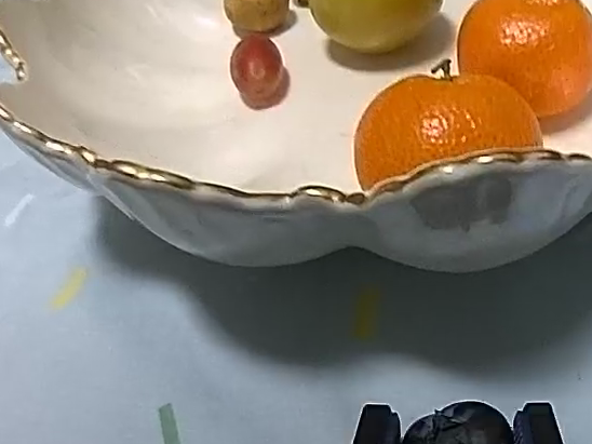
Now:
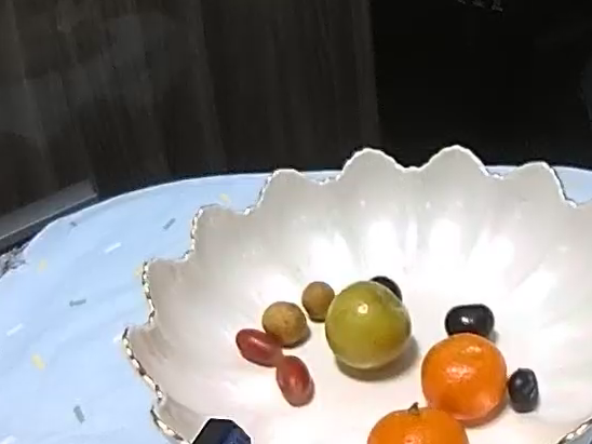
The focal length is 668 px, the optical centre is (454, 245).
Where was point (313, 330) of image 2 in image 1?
[299, 14]
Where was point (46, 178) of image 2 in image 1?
out of view
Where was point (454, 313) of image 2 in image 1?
out of view
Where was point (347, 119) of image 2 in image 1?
out of view
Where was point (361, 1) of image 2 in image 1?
out of view
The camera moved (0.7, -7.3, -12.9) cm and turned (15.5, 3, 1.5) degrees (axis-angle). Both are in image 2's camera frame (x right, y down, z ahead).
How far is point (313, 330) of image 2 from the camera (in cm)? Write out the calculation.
Match in image 1: (299, 14)
Lens distortion: too large to triangulate
Depth ≈ 40.0 cm
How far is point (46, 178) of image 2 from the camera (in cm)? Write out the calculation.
Match in image 1: out of view, so can't triangulate
Depth ≈ 66.0 cm
